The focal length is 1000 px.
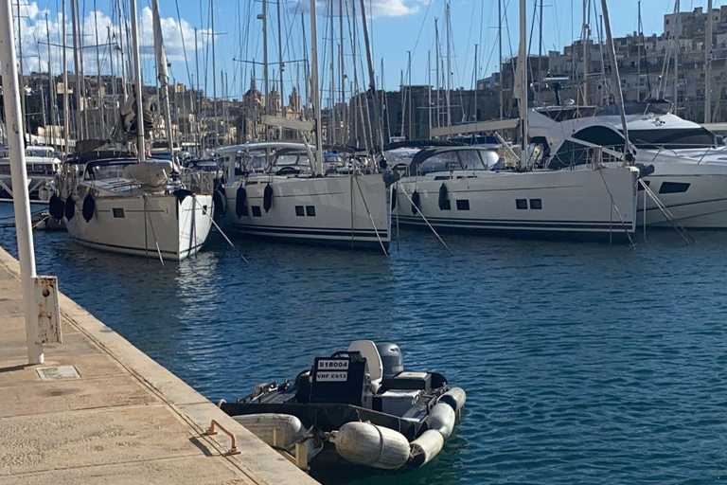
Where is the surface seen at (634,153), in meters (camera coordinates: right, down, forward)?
(8.30, -2.71, 30.69)

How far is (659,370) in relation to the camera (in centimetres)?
1262

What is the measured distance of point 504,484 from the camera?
28.6 ft

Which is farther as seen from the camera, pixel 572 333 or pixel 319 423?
pixel 572 333

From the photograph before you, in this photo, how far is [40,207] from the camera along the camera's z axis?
157ft

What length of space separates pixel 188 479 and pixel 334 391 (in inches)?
139

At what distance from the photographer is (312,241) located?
92.6 feet

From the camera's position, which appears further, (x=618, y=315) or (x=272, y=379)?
(x=618, y=315)

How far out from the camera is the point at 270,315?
17.7m

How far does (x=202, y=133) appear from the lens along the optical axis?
65562mm

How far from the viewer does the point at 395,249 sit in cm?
2811

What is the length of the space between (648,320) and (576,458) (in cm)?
744

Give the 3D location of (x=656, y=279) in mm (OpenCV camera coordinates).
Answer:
(6086, 777, 20828)

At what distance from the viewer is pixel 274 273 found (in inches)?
928

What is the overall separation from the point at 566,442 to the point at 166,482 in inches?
197

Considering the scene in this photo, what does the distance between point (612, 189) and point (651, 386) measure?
1534 cm

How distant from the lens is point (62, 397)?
7883mm

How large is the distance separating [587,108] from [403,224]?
7241 mm

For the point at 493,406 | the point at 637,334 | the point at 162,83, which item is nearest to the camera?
the point at 493,406

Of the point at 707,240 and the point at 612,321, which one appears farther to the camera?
the point at 707,240

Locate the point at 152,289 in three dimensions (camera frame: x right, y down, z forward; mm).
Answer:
(-4464, 993, 21250)

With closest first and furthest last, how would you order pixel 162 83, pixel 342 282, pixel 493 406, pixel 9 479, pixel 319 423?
1. pixel 9 479
2. pixel 319 423
3. pixel 493 406
4. pixel 342 282
5. pixel 162 83

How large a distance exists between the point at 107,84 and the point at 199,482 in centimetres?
6590
